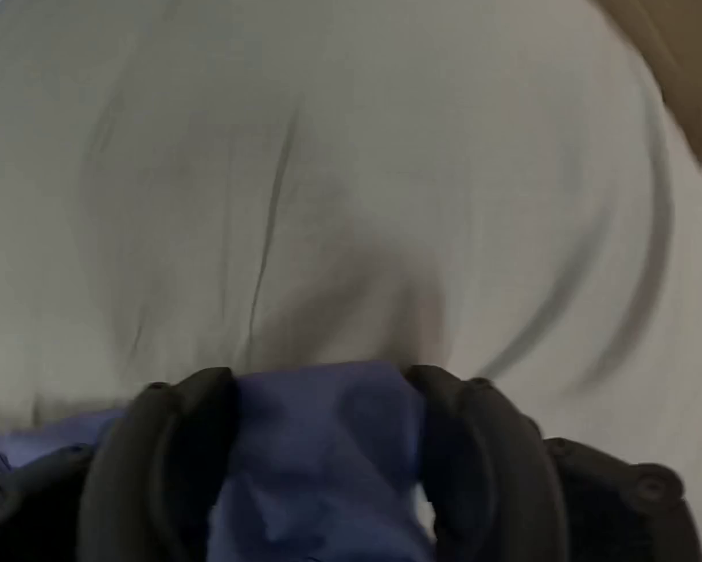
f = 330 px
Relative to the camera, the spot at pixel 474,38 sits at a depth of 0.121 m.
The Euclidean distance from the spot at pixel 444,342 to the spot at pixel 408,295 measures 0.020 m.
The spot at pixel 408,295 lies at roughly 0.106 m from the camera.
The image puts the spot at pixel 589,92 at a depth of 0.121 m.
The spot at pixel 46,143 and the spot at pixel 149,46 are 0.077 m apart.
